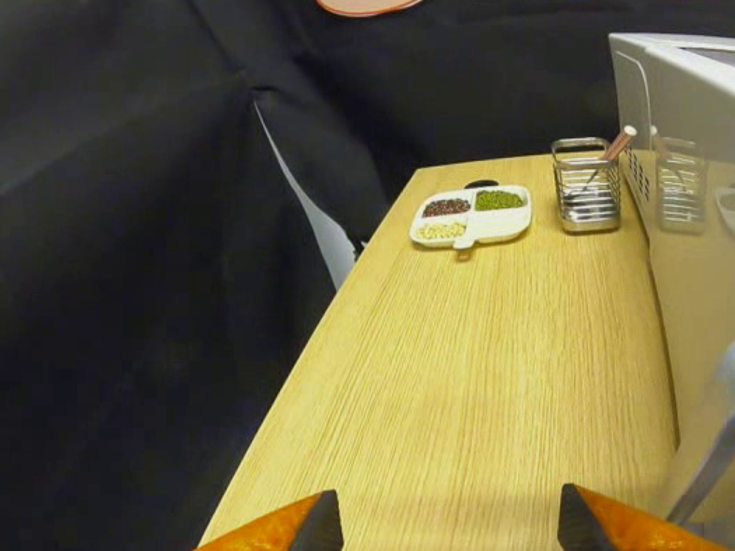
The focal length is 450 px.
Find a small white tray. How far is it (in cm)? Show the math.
Pixel: (487, 225)
Edges: (410, 225), (531, 212)
Size in the image = √((531 - 410)² + (225 - 212)²) = 122 px
Actual size ≈ 17.2 cm
Distance from the camera = focal length · actual size / size in the image = 450 · 17.2 / 122 = 63.4 cm
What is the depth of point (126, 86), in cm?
52.1
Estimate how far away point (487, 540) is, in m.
0.263
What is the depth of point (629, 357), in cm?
37.2
